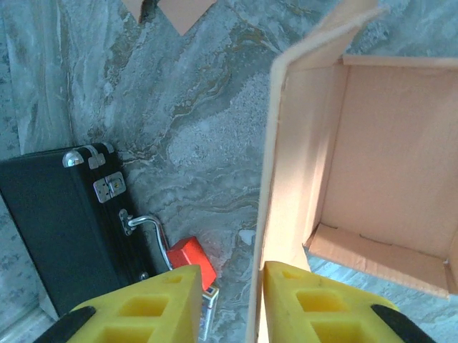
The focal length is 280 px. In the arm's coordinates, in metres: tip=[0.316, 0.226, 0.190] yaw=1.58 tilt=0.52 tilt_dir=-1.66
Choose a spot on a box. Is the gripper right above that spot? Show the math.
Box: pixel (360, 182)
Where the gripper would land: (327, 151)
Gap right in the image ≈ 0.025 m
Gap up in the image ≈ -0.028 m
Image right, in the arm's axes = (cos(yaw), sin(yaw)) = (cos(1.58), sin(1.58)) = (-0.009, 1.000)
Image up, in the arm's axes = (-sin(yaw), cos(yaw)) = (-1.000, -0.009)
Move = gap right × image right + gap up × image up = 0.025 × (-0.009, 1.000) + (-0.028) × (-1.000, -0.009) = (0.028, 0.025) m
Target = tip + move = (0.316, 0.226) + (0.028, 0.025) = (0.344, 0.251) m
Length of the move = √(0.028² + 0.025²) = 0.038 m
Lined up (within 0.02 m)? 0.038 ≥ 0.02, so no
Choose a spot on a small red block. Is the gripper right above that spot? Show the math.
Small red block: pixel (187, 253)
Where the gripper would land: (327, 151)
Gap right in the image ≈ -0.142 m
Gap up in the image ≈ -0.143 m
Image right, in the arm's axes = (cos(yaw), sin(yaw)) = (cos(1.58), sin(1.58)) = (-0.009, 1.000)
Image up, in the arm's axes = (-sin(yaw), cos(yaw)) = (-1.000, -0.009)
Move = gap right × image right + gap up × image up = -0.142 × (-0.009, 1.000) + (-0.143) × (-1.000, -0.009) = (0.144, -0.141) m
Target = tip + move = (0.316, 0.226) + (0.144, -0.141) = (0.460, 0.085) m
Length of the move = √(0.144² + (-0.141)²) = 0.202 m
Lined up (within 0.02 m)? 0.202 ≥ 0.02, so no
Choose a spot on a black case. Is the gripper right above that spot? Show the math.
Black case: pixel (84, 257)
Where the gripper would land: (327, 151)
Gap right in the image ≈ -0.272 m
Gap up in the image ≈ -0.165 m
Image right, in the arm's axes = (cos(yaw), sin(yaw)) = (cos(1.58), sin(1.58)) = (-0.009, 1.000)
Image up, in the arm's axes = (-sin(yaw), cos(yaw)) = (-1.000, -0.009)
Move = gap right × image right + gap up × image up = -0.272 × (-0.009, 1.000) + (-0.165) × (-1.000, -0.009) = (0.167, -0.271) m
Target = tip + move = (0.316, 0.226) + (0.167, -0.271) = (0.483, -0.045) m
Length of the move = √(0.167² + (-0.271)²) = 0.318 m
Lined up (within 0.02 m)? 0.318 ≥ 0.02, so no
